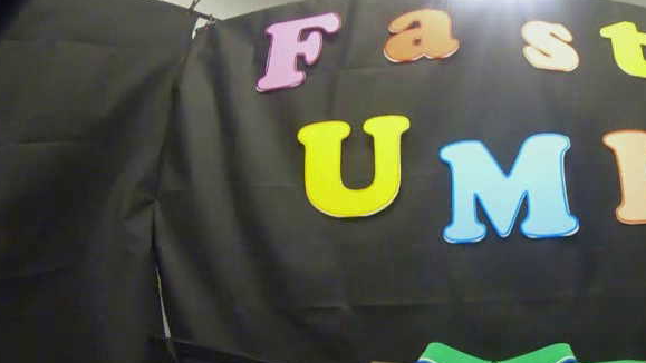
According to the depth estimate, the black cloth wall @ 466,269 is eighty-four centimetres from the camera.
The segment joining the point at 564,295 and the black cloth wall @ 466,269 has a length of twenty-seven centimetres.
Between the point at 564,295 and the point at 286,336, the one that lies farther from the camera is the point at 286,336.
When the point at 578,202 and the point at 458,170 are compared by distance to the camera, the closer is the point at 578,202.
